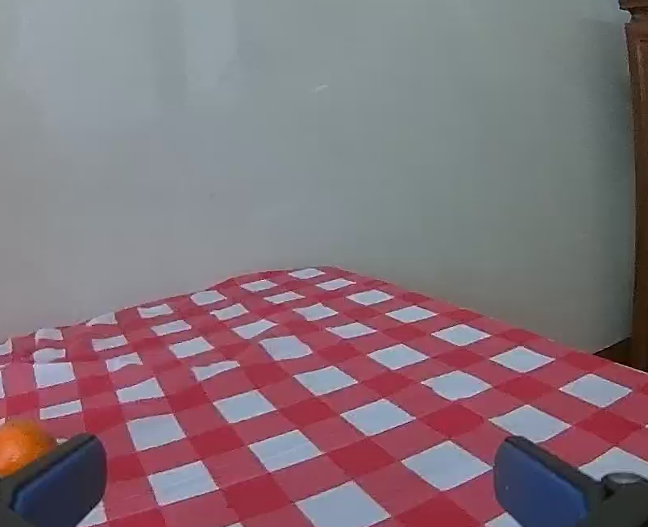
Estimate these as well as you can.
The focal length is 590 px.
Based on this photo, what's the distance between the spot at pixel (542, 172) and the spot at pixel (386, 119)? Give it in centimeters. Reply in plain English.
Looks like 28.5 centimetres.
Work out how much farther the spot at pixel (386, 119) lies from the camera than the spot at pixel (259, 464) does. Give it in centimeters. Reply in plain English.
42.5 centimetres behind.
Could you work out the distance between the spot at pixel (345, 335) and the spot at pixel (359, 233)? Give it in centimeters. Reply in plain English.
Roughly 28.1 centimetres in a straight line.
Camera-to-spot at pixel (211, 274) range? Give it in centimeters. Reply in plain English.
About 64.5 centimetres from the camera.
